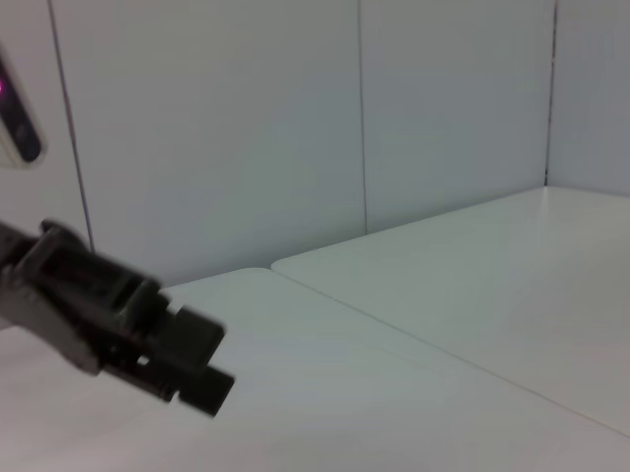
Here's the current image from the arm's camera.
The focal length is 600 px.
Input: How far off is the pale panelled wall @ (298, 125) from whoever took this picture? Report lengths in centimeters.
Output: 81.4cm
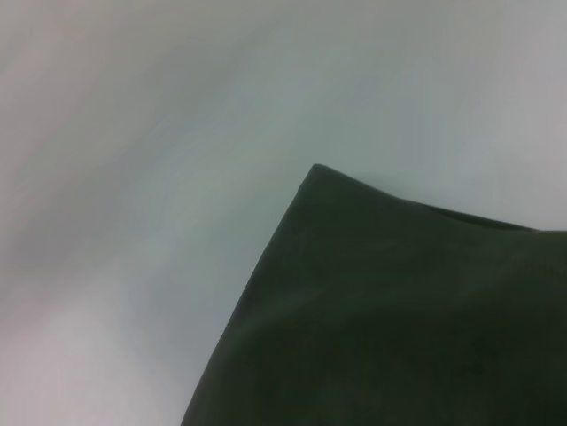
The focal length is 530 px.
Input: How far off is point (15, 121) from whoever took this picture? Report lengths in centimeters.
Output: 42.3cm
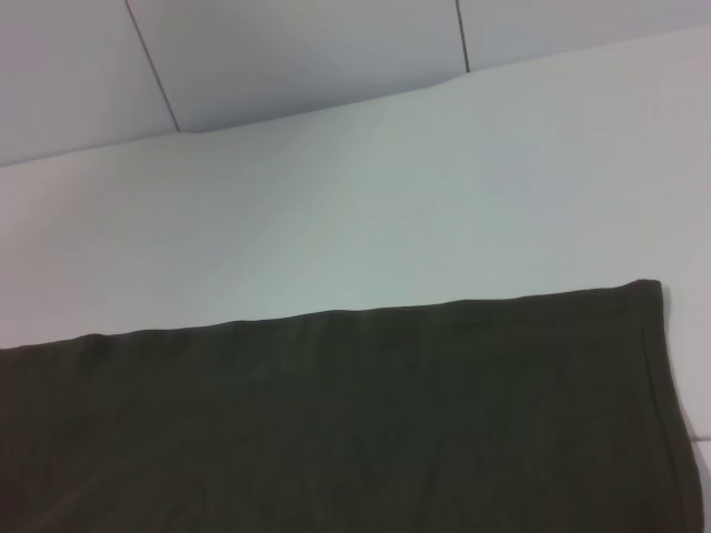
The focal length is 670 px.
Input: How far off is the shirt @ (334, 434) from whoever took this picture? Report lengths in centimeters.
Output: 36.8cm
